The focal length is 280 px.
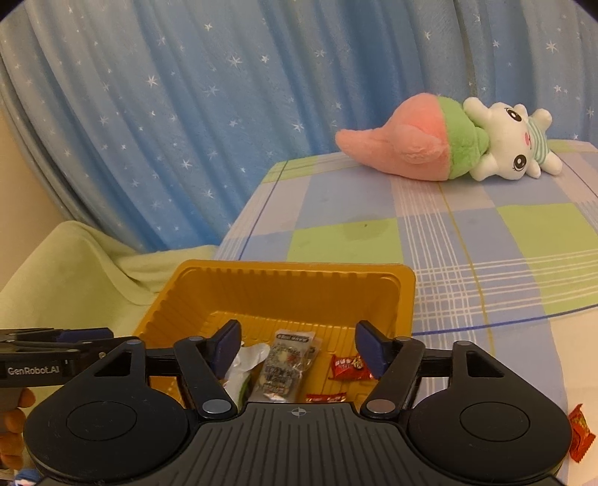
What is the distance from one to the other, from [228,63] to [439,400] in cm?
69.0

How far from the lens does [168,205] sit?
918 millimetres

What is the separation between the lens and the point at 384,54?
497mm

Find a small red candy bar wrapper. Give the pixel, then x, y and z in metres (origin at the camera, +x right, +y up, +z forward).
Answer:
(348,368), at (0.042, -0.093, 0.222)

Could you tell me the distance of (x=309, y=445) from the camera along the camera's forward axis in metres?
0.05

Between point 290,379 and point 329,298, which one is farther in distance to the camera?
point 329,298

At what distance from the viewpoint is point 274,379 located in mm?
231

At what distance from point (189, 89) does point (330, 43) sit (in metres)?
0.36

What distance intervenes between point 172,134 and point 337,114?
43.6 centimetres

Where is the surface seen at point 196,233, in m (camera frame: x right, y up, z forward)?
(-0.385, 0.094, 1.009)

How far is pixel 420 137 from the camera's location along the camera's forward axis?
317 millimetres

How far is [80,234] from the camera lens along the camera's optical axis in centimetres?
85.6

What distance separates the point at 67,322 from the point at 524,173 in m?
1.33

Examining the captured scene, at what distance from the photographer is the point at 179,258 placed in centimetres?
82.9

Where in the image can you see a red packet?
(579, 434)

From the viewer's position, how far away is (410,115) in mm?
338

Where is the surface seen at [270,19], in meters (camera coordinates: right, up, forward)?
(-0.058, 0.502, 0.424)

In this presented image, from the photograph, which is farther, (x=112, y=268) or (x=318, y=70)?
(x=112, y=268)

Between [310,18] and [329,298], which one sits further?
[310,18]
